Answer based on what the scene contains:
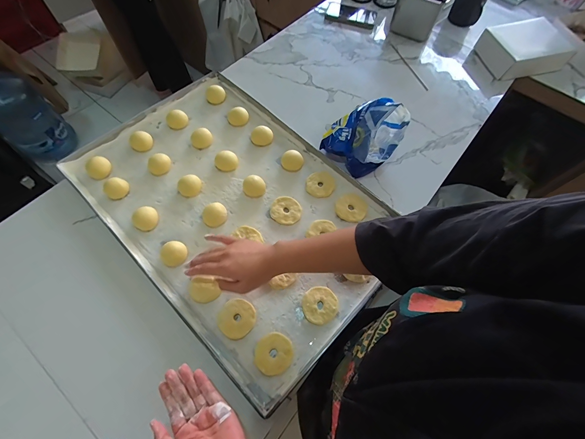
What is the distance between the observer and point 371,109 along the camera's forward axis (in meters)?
0.540

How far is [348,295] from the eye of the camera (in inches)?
19.23

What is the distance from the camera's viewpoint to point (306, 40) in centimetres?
78.2

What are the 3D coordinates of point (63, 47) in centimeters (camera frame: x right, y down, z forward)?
(-128.2, -96.0, 156.4)

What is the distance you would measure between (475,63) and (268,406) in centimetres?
98.0

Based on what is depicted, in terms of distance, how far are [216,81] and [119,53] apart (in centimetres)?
128.0

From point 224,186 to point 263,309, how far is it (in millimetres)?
257

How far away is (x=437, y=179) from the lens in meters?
0.588

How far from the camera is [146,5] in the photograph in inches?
48.55

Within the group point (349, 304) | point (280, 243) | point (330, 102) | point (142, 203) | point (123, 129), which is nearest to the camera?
point (280, 243)

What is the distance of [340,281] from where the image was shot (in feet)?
1.643

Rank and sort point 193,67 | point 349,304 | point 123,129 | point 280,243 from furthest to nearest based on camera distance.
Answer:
1. point 193,67
2. point 123,129
3. point 349,304
4. point 280,243

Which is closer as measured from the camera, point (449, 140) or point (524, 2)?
point (449, 140)

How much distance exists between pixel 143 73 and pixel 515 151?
1851mm

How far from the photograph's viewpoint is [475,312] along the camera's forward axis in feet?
0.704

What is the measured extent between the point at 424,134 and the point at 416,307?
1.708ft

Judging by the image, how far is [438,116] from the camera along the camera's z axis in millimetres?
725

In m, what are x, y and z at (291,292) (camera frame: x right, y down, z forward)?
(-0.002, 0.127, 0.489)

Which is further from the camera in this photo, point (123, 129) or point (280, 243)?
point (123, 129)

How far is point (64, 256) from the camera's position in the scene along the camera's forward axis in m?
0.545

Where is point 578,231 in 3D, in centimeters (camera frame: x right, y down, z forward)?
(18.8, 0.8, 18.4)

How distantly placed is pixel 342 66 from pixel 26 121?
149.7 cm

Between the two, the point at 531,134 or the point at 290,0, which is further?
the point at 290,0
